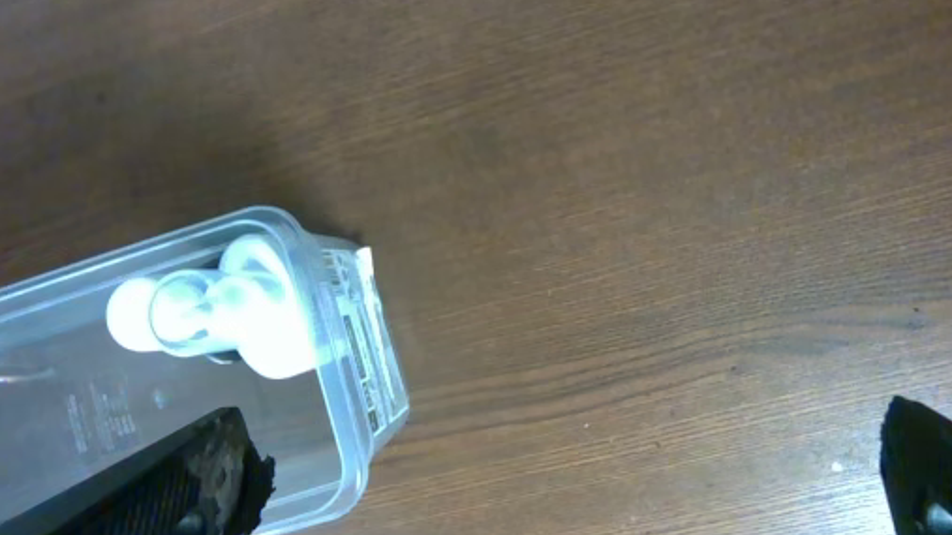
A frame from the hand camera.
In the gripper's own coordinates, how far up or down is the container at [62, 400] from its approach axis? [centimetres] 18.2 cm down.
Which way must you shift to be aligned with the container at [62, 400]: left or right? Left.
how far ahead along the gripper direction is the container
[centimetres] 21.5 cm.
